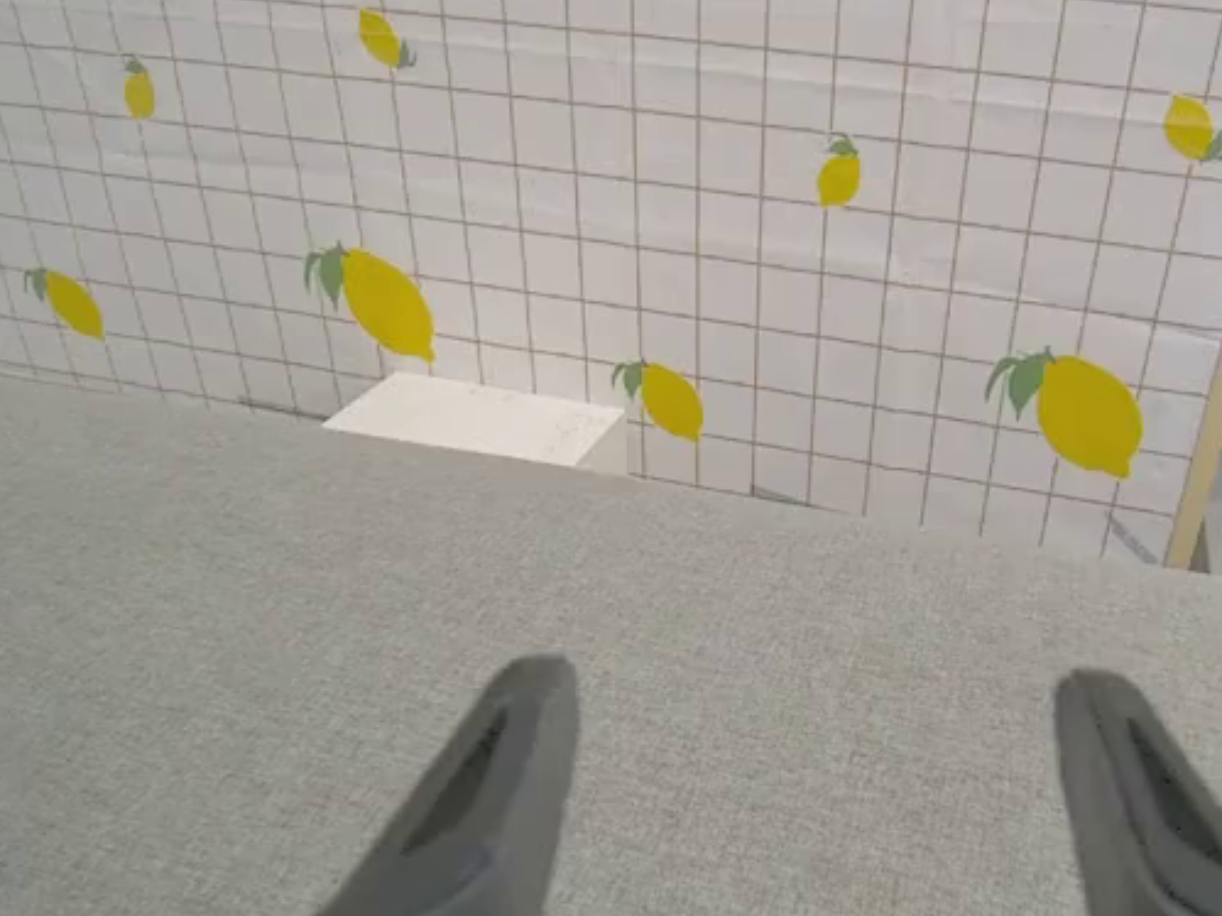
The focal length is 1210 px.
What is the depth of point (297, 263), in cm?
103.8
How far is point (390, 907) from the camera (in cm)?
8.3
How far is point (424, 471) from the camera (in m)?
0.465
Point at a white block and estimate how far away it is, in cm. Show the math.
Pixel: (483, 415)
Opposite edges: (357, 399), (626, 441)
Apparent size = √((626 - 357)² + (441 - 399)²) = 272 px
True size ≈ 23.8 cm
Distance = focal length × true size / apparent size = 1210 × 23.8 / 272 = 105.9 cm
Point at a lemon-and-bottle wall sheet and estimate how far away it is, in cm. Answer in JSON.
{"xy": [581, 60], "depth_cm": 87.9}
